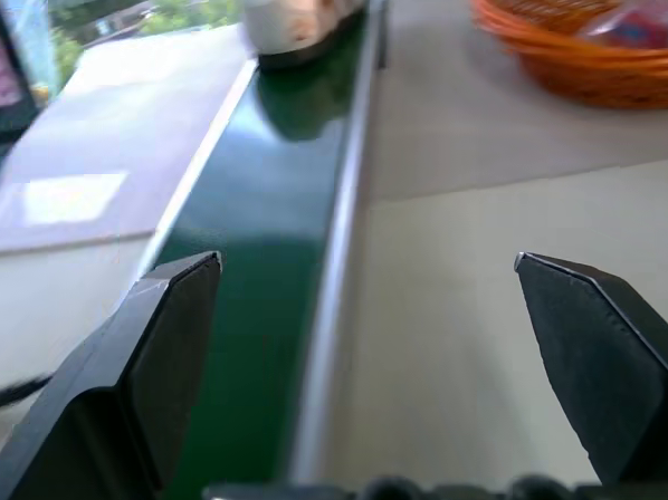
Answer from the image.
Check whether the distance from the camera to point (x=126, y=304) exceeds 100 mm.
no
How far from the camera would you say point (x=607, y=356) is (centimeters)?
About 7.2 cm.
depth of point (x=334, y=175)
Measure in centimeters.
20.7 cm, roughly.
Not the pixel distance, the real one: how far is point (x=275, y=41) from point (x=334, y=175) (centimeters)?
That's roughly 14.3 cm.
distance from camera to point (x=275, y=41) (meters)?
Depth: 0.295 m.
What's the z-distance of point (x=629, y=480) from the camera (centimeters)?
About 6.8 cm.
